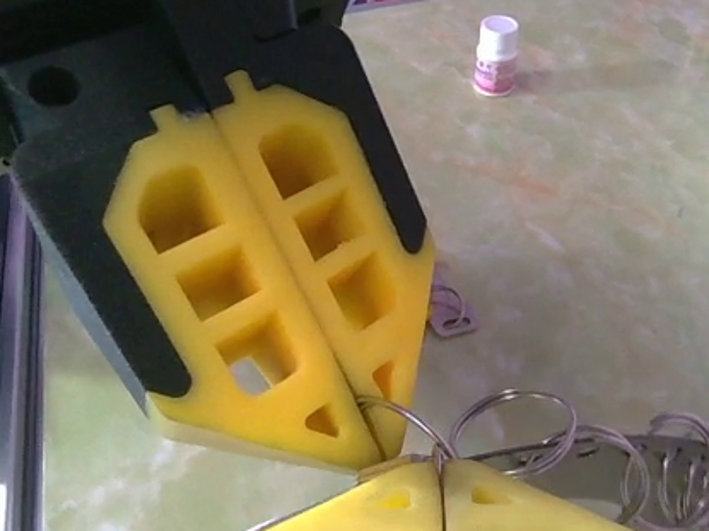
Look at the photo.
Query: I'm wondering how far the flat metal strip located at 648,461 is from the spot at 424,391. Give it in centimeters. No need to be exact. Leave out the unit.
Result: 10
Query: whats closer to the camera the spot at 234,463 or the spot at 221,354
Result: spot at 221,354
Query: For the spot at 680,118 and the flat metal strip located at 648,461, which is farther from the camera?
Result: spot at 680,118
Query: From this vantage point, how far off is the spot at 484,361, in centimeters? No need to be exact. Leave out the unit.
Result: 32
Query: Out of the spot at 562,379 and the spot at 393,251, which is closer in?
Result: spot at 393,251
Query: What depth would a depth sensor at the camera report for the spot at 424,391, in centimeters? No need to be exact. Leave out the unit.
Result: 31
